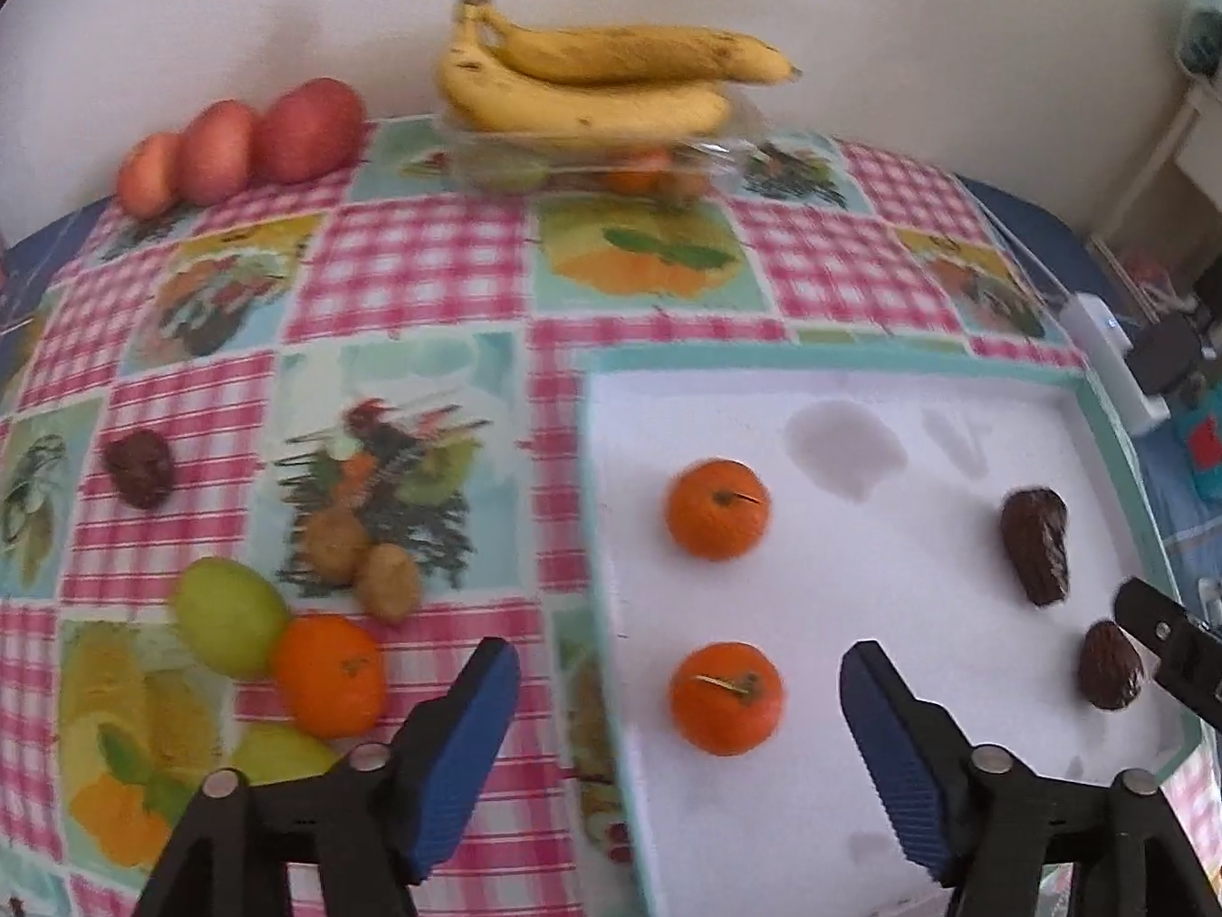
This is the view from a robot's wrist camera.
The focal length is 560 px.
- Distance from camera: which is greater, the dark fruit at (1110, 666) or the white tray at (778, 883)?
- The dark fruit.
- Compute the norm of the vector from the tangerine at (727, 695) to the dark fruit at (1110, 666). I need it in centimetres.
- 18.9 centimetres.
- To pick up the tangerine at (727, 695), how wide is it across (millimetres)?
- 35 millimetres.
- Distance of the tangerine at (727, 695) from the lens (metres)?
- 0.153 metres.
